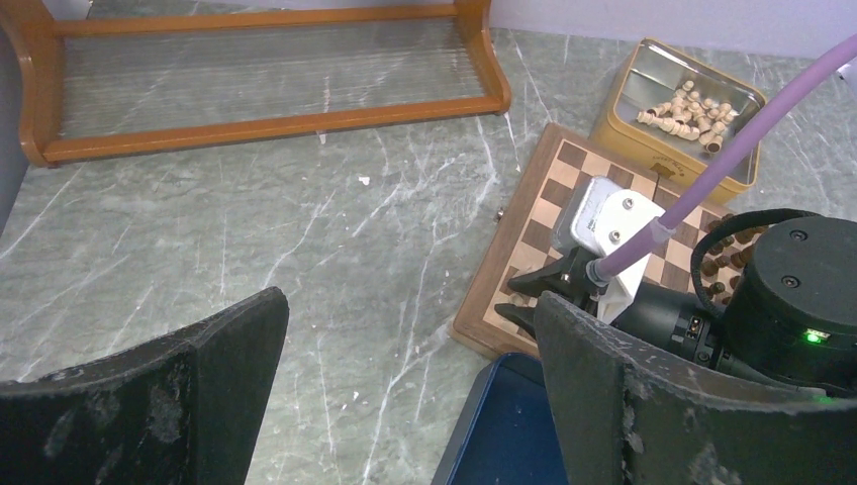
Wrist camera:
I need the approach-axis distance from the fingertips to the board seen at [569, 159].
31 centimeters.
i need the depth for the smooth navy plastic-looking tray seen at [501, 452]
37 centimeters.
How far do I need to slide sideways to line up with the smooth navy plastic-looking tray?
Right by 7 centimeters.
does the tool need to go right to center on the board
Yes.
